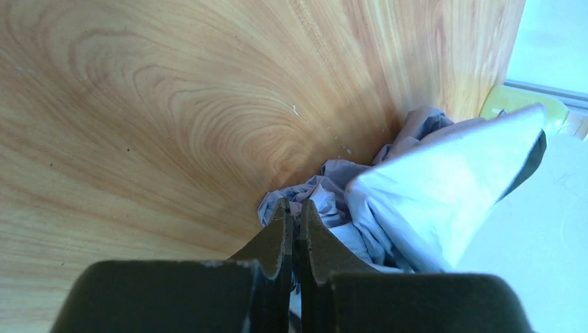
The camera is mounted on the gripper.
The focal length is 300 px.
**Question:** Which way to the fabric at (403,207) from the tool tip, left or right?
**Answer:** From what I can see, right.

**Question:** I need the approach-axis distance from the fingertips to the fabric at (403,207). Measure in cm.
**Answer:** I'd say 1.5 centimetres.

